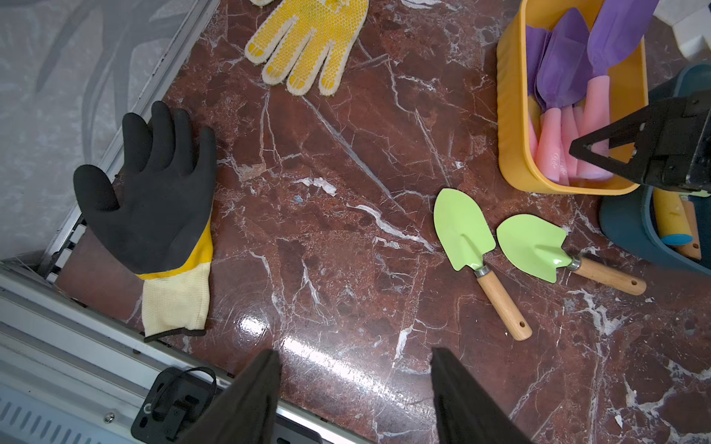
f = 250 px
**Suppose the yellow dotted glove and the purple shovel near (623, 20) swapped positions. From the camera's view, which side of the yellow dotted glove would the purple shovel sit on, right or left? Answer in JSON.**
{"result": "left"}

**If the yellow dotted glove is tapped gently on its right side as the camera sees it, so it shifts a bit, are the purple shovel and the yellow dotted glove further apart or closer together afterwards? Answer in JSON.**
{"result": "further apart"}

